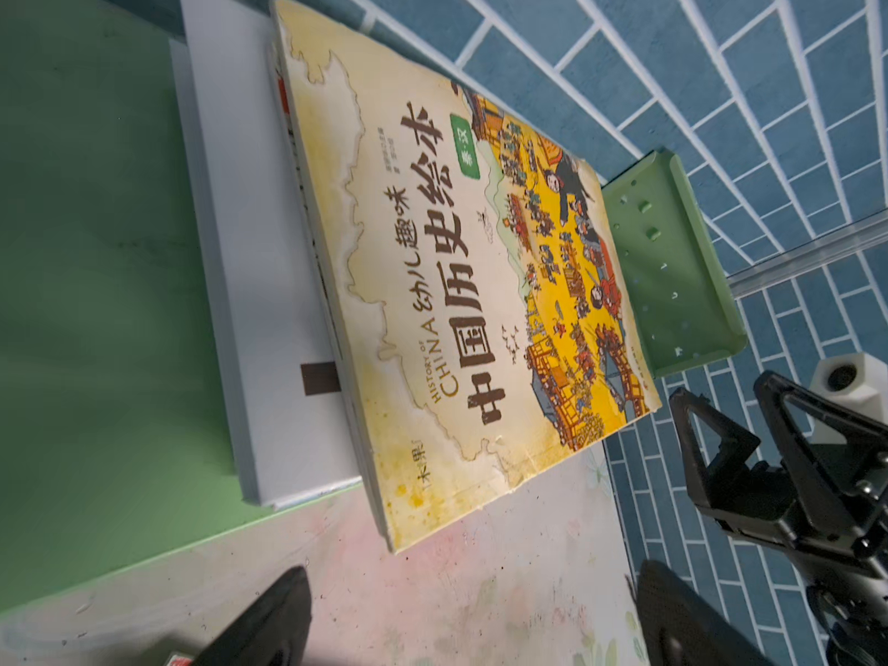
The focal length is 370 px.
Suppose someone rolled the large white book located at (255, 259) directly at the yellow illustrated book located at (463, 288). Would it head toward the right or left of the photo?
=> right
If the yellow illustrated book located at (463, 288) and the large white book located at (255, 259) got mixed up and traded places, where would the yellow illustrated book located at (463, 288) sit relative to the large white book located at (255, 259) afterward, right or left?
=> left
